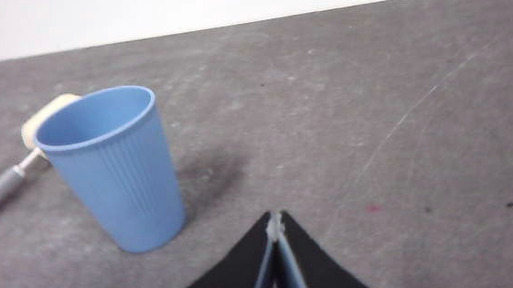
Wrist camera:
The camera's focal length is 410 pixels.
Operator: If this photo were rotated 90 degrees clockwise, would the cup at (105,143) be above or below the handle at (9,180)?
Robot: below
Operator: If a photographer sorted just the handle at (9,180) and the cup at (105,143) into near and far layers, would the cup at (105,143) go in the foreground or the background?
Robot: the foreground
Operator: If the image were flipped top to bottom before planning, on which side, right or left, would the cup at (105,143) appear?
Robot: left
